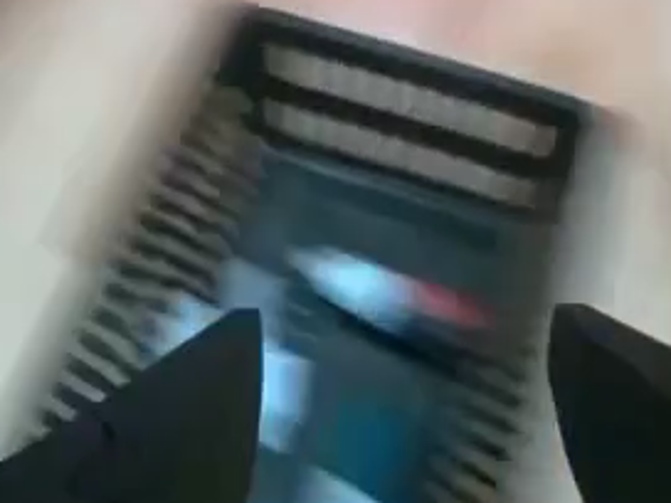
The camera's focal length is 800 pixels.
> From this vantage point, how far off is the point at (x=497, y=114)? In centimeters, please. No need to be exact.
22 cm.
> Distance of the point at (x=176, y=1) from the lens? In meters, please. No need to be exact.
0.29 m.
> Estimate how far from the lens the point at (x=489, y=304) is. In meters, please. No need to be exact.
0.24 m.
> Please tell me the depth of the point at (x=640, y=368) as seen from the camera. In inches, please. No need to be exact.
3 in.
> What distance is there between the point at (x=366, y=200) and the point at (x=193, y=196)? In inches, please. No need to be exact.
2 in.
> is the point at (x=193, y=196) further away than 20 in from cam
No.
